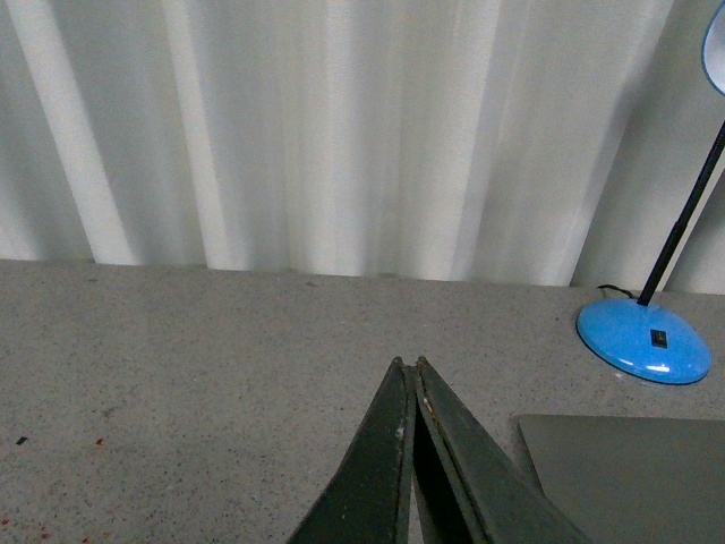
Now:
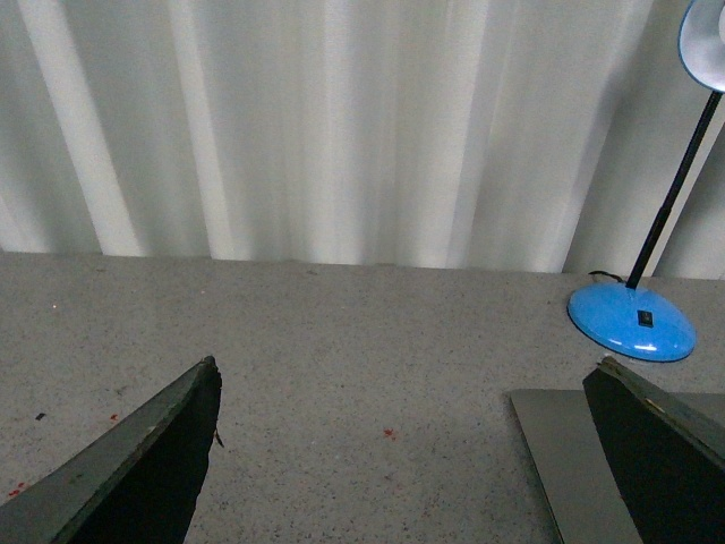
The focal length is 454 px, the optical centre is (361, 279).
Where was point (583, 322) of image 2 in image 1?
[594, 340]
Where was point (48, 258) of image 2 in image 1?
[37, 267]
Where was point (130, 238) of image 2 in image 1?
[123, 246]
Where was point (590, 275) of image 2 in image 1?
[599, 290]
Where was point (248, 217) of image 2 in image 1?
[246, 225]
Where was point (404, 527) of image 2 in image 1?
out of view
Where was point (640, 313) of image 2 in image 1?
[653, 332]
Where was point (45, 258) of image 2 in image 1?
[34, 267]
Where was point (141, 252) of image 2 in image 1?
[134, 260]
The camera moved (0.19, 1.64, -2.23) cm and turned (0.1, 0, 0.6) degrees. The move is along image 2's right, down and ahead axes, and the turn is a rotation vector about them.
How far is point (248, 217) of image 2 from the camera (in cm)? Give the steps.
Same point in image 1: (246, 225)
Lens distortion: small
With the camera's turn undone = (246, 225) rotated by (-0.1, 0, -0.6) degrees = (245, 227)
Shift in y = 227 - 217 = 10 px
Pixels from centre = 227 - 279 = -52 px
Depth = (focal length · move down - pixels from centre · move ahead) / shift = (454 · 1.64 - (-52) · (-2.23)) / 10 = (744.56 - 115.96) / 10 = 628.6 / 10 = 62.9 cm
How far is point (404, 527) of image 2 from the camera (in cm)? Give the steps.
Same point in image 1: out of view, so can't triangulate
Depth by eye ≈ 32.1 cm
